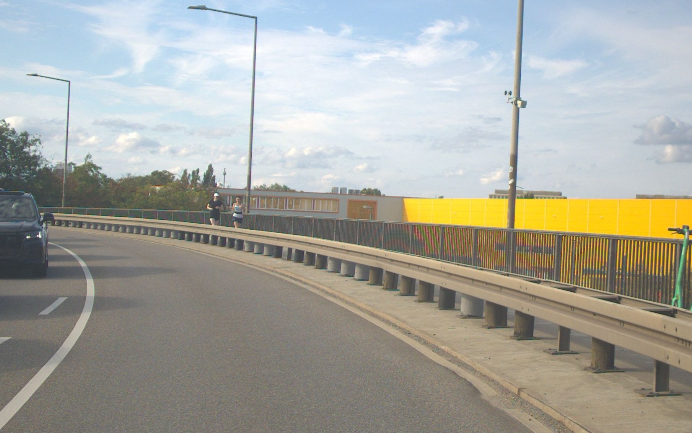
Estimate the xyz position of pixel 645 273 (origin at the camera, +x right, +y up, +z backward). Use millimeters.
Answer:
(4127, -773, -18009)

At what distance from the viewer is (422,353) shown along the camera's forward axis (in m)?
13.1

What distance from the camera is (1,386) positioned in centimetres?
1070

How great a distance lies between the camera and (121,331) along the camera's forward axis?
15.3m

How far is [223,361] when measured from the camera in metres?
12.4

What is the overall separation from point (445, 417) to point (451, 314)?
290 inches

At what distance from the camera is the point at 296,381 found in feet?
36.5

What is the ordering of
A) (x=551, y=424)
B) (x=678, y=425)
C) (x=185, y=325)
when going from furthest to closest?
(x=185, y=325) → (x=551, y=424) → (x=678, y=425)

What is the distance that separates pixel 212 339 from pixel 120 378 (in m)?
3.26

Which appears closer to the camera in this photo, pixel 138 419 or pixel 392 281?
pixel 138 419

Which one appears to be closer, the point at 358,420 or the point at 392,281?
the point at 358,420

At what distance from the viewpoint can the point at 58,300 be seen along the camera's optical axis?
19.6m

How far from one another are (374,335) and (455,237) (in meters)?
13.8

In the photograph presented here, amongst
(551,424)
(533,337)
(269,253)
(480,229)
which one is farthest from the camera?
(269,253)

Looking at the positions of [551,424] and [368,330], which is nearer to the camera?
[551,424]

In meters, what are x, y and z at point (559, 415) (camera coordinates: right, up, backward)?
(1.49, -1.37, -9.10)

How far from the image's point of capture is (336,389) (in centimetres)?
1059

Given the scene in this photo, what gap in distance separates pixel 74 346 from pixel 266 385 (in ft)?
12.0

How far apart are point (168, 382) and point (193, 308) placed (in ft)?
24.8

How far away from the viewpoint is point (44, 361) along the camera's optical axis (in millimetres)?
12443

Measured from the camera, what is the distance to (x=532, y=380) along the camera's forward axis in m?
10.6

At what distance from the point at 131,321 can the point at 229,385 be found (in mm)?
5974

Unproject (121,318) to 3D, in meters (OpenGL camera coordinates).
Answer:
(-2.91, -1.31, -17.01)
